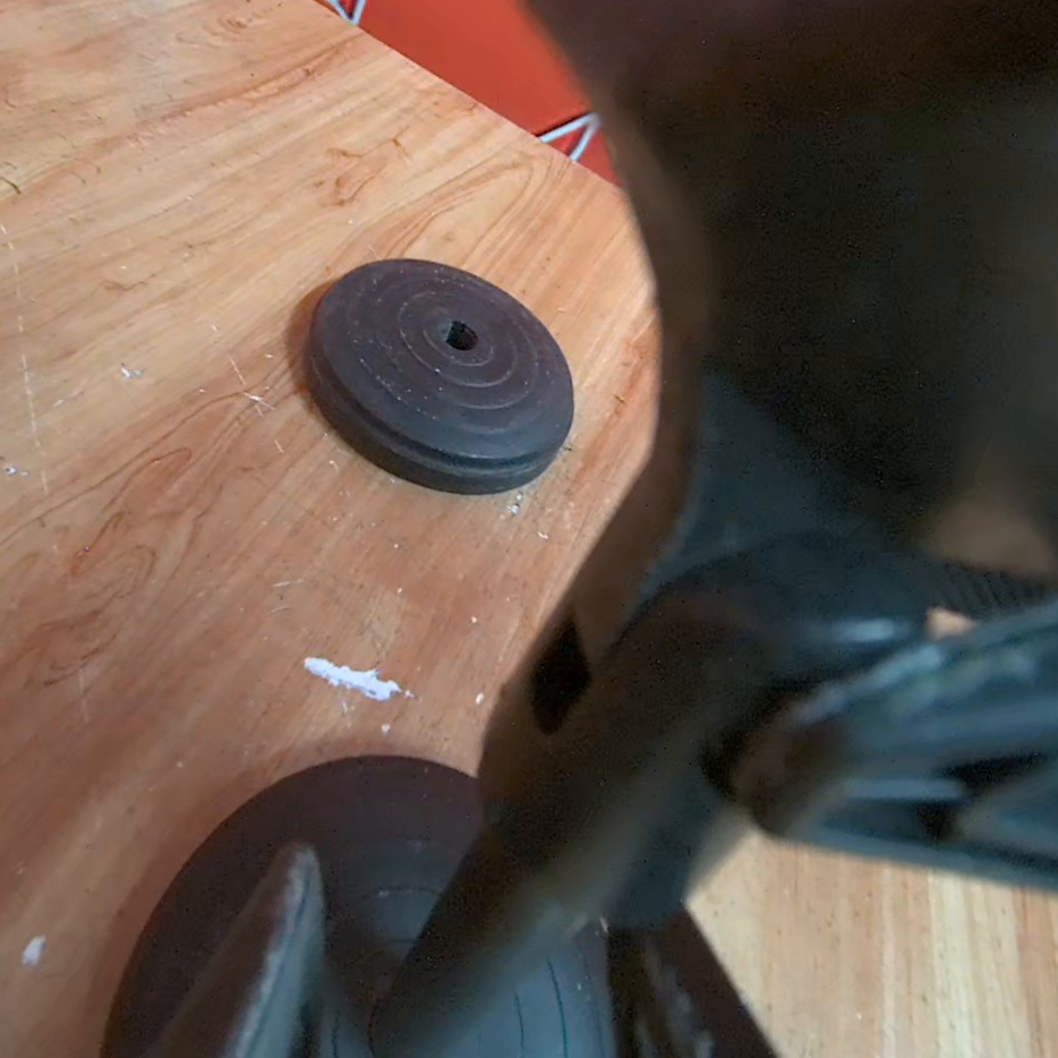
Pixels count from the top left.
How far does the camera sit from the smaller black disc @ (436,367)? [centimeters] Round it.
roughly 29 centimeters
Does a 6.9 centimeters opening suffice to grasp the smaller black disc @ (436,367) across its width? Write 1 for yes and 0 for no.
0
